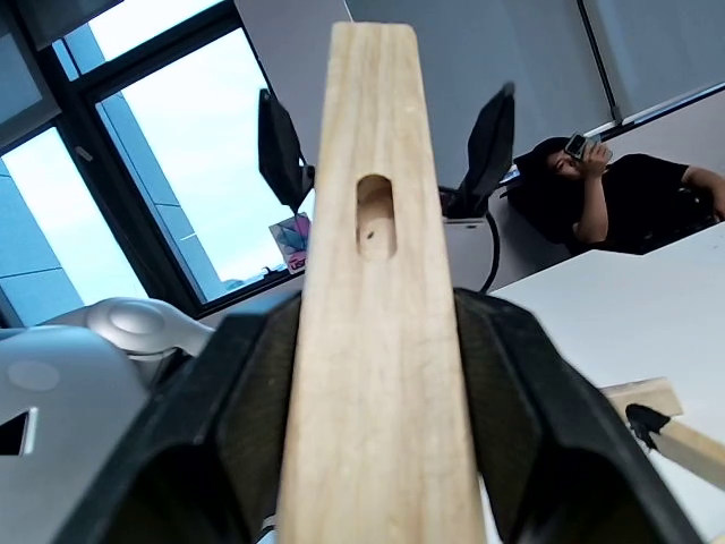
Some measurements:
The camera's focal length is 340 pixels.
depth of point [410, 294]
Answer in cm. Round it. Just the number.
8
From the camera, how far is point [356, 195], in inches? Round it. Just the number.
4
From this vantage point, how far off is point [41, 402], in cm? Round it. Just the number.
15
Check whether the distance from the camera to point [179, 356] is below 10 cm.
no
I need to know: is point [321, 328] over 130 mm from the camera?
no
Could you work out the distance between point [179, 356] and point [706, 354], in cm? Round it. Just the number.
56
